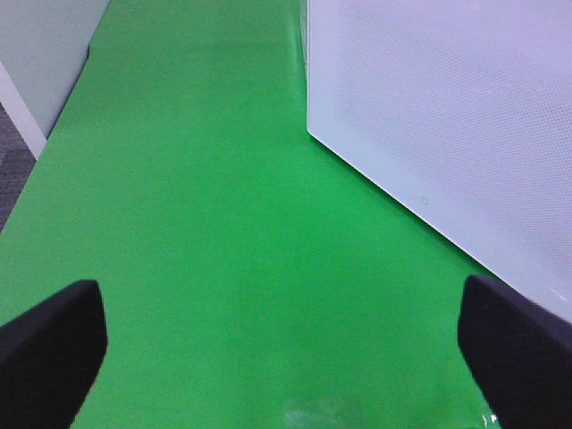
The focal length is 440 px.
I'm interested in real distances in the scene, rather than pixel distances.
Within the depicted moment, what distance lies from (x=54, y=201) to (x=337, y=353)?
0.35m

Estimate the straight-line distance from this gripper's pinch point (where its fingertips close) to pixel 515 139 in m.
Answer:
0.25

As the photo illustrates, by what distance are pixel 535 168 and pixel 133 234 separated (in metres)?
0.37

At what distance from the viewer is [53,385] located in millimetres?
96

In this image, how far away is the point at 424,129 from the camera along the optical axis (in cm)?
37.2

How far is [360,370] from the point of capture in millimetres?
361

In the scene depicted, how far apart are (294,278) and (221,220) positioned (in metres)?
0.11

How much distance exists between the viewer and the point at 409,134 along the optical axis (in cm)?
39.0

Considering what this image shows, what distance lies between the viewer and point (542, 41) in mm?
258

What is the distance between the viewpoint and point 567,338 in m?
0.09

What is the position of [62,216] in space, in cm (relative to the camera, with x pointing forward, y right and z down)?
(48.5, -24.3, 2.4)

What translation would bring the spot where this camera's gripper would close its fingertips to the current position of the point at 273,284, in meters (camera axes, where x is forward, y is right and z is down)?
(0.297, -0.010, 0.053)

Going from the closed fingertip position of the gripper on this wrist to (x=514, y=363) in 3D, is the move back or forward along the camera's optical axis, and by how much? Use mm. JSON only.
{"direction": "back", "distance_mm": 23}

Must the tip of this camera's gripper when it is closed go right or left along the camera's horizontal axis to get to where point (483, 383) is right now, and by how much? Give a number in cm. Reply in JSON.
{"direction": "right", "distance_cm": 5.0}

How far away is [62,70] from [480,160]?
0.57 meters

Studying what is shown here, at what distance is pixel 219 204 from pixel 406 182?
0.20m

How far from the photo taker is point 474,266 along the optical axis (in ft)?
1.38

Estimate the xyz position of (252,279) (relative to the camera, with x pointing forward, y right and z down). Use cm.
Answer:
(42.3, -3.1, 8.1)

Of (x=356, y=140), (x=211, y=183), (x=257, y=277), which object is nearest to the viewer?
(x=257, y=277)

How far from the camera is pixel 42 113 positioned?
0.58 metres

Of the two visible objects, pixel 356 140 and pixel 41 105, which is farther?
pixel 41 105

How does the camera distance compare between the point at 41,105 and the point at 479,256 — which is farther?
the point at 41,105

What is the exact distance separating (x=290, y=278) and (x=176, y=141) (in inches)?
9.80

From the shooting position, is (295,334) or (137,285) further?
(137,285)

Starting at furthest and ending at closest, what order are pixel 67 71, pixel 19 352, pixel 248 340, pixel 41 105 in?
pixel 67 71, pixel 41 105, pixel 248 340, pixel 19 352

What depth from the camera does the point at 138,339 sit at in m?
0.39

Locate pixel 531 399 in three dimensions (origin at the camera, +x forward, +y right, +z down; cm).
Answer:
(9.2, 5.1, 4.2)
